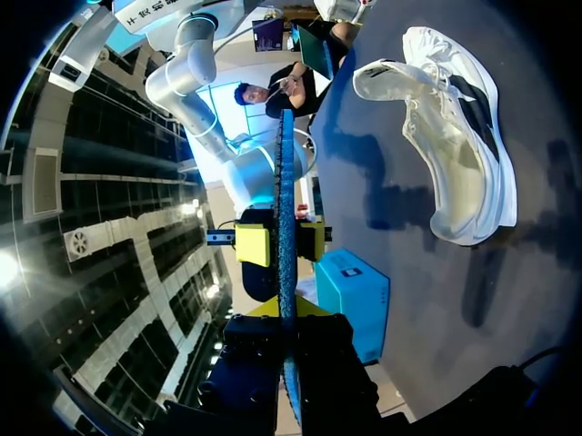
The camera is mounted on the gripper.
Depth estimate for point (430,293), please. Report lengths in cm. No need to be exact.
I'd estimate 27 cm.
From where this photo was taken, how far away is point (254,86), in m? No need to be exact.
Roughly 1.24 m.
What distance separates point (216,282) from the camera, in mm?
It's 5872 mm away.
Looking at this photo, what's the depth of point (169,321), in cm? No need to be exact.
Point (169,321) sits about 354 cm away.
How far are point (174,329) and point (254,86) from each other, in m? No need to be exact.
roughly 5.11 m
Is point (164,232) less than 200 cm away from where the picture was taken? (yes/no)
No.
